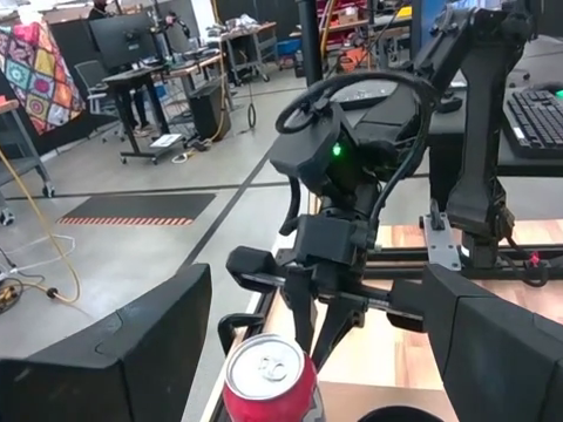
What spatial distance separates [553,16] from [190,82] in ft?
15.14

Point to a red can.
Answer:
(270, 378)

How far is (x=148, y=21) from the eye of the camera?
3677 mm

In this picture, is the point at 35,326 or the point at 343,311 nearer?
the point at 343,311

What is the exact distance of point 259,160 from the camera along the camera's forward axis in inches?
141.73

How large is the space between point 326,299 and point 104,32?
13.159ft

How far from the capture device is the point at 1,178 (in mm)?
3609

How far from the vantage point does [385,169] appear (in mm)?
368

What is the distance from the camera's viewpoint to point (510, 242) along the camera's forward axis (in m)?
0.65

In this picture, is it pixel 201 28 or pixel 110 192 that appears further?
pixel 201 28

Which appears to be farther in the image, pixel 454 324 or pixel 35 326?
pixel 35 326

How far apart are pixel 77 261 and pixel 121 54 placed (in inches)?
84.56

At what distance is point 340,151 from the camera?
1.070 feet

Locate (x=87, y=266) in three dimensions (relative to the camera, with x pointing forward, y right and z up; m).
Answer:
(2.552, -1.321, -0.380)

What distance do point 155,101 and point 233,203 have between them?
2.07 m

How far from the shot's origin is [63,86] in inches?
201.81

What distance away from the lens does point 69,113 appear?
5.25 m

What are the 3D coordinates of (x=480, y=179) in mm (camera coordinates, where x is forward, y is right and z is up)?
(547, 285, 45)
